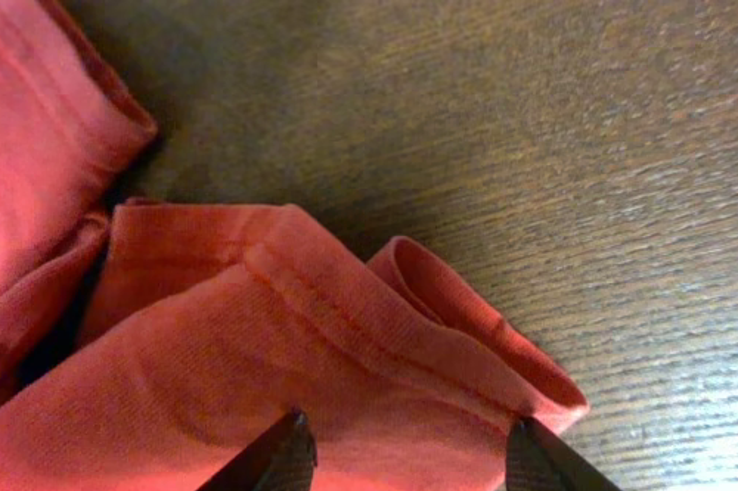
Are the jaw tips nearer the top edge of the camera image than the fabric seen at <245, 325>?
no
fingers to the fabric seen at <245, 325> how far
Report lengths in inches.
1.6 inches
